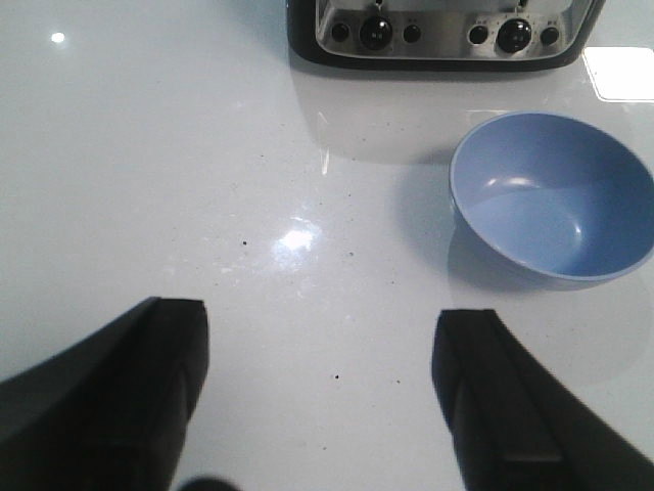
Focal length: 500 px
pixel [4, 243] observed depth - 36.3 cm.
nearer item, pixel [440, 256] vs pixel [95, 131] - Pixel [440, 256].
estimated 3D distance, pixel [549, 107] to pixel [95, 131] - 39.0 cm.
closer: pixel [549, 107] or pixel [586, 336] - Pixel [586, 336].
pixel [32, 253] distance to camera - 36.0 cm.
